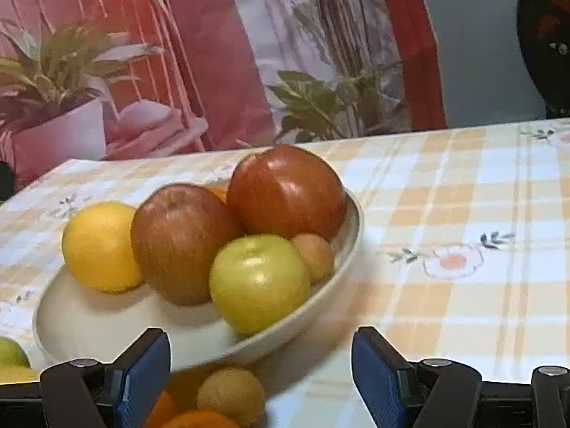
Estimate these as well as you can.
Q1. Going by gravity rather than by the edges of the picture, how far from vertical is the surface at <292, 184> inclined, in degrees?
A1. 45°

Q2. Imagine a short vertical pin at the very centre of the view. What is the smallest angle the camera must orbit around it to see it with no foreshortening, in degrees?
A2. 26°

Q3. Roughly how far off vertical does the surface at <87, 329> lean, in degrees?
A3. 82°

